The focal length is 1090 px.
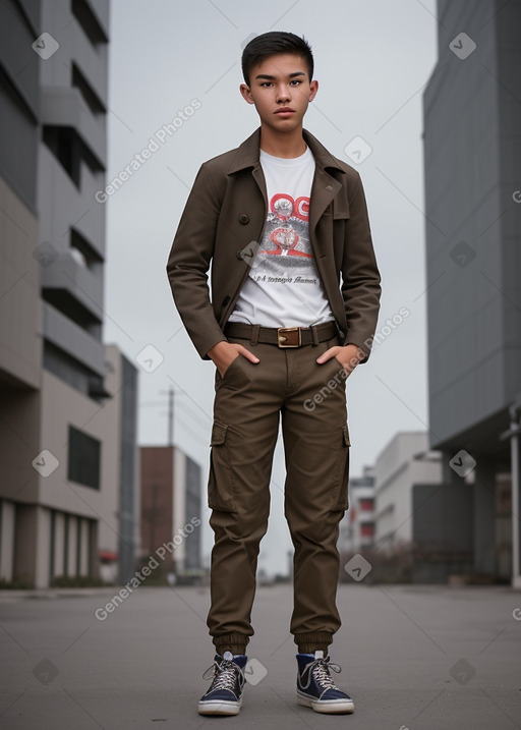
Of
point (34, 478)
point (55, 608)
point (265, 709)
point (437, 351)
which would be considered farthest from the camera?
point (437, 351)

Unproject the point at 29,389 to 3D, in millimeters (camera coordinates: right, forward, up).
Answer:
(-7136, 33531, -753)

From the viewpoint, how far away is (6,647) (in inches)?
245

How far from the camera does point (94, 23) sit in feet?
142

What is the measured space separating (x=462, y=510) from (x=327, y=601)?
4170 centimetres

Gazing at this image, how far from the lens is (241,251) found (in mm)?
3719

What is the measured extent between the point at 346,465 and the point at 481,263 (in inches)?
1279

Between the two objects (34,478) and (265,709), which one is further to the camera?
(34,478)

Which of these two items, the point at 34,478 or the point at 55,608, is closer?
the point at 55,608

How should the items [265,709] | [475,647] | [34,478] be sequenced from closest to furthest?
[265,709] → [475,647] → [34,478]

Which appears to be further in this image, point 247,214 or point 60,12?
point 60,12

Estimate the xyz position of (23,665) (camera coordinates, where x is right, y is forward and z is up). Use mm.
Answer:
(-1085, 4988, -1377)

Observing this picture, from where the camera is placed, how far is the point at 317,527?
3604 mm

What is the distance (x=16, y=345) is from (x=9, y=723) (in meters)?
26.8

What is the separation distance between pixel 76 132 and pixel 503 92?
49.3ft

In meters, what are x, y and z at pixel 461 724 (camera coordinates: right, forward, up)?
(0.60, 3.23, -1.07)

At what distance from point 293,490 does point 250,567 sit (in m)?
0.29

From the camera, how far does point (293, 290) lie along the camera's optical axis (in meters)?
3.71

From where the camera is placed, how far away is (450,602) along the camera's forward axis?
17.2 meters

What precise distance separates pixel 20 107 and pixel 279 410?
91.0 ft

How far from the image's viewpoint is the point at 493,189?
112 ft

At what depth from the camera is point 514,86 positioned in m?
34.0

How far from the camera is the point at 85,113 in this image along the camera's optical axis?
39.5 meters
